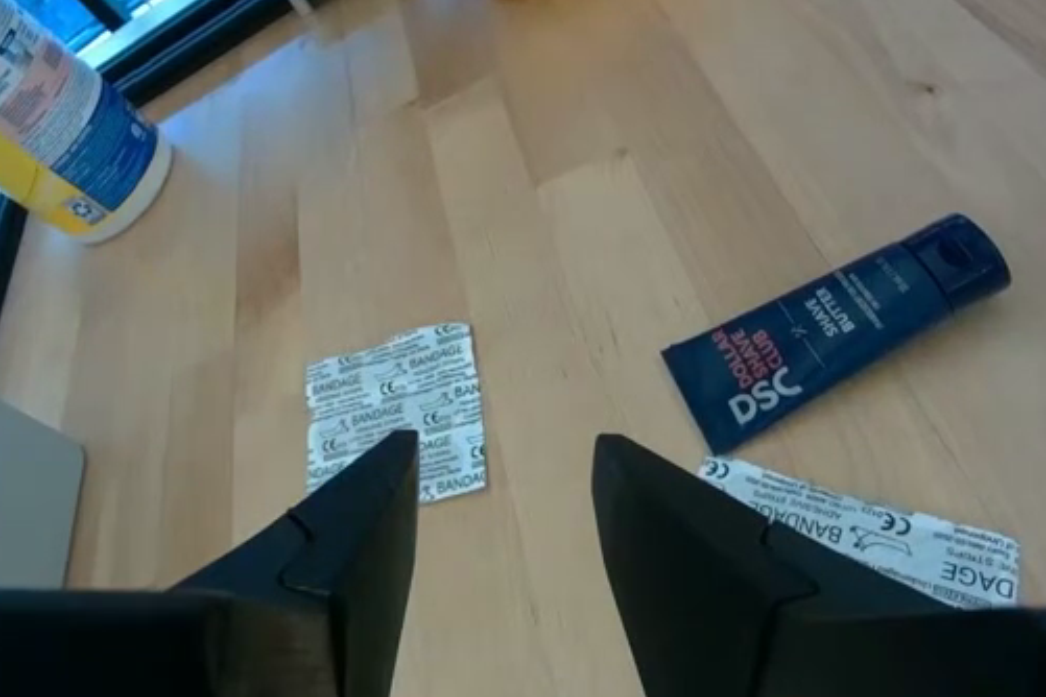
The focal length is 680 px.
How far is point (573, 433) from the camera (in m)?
0.266
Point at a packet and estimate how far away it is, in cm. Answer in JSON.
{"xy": [393, 412], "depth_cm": 31.1}
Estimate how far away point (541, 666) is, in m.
0.231
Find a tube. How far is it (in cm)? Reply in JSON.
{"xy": [834, 351], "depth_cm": 21.9}
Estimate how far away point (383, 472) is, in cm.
8.7
